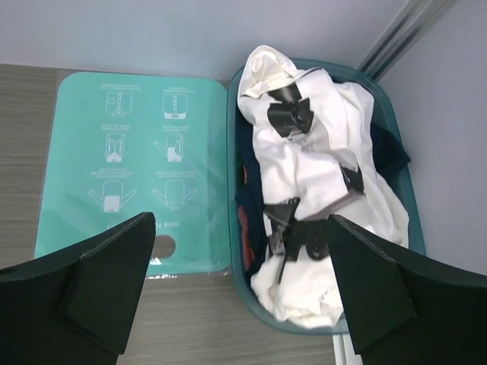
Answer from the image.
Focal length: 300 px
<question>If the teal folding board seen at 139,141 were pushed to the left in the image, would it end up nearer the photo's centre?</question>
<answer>No.</answer>
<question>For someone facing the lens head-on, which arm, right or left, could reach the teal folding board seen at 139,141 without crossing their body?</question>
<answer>Right.</answer>
